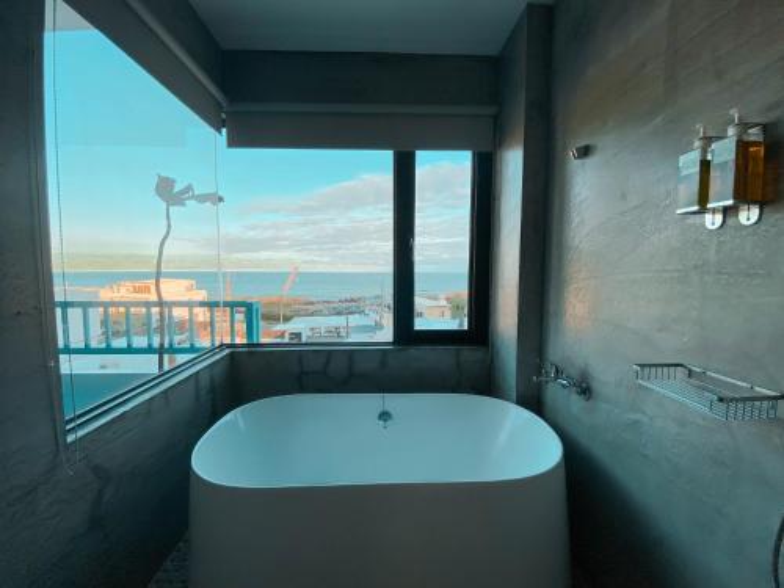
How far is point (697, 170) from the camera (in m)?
1.004
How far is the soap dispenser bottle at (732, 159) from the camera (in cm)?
88.1
